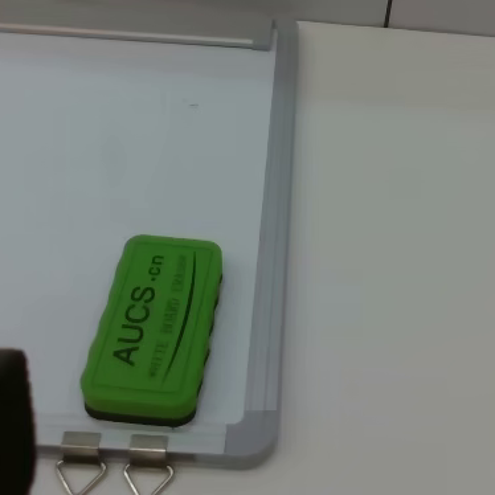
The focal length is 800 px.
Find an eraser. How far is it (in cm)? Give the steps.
Location: (155, 326)
Endpoints: (101, 318), (210, 342)
Size in pixels = sqrt((210 - 101)^2 + (342 - 318)^2) = 112 px
True size ≈ 5.9 cm
Distance from the camera = focal length * true size / size in pixels = 800 * 5.9 / 112 = 42.1 cm
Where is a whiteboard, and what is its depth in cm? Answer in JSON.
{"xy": [54, 125], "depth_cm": 54.8}
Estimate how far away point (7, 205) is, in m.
0.499
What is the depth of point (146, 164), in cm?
52.5
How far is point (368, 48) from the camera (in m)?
0.619
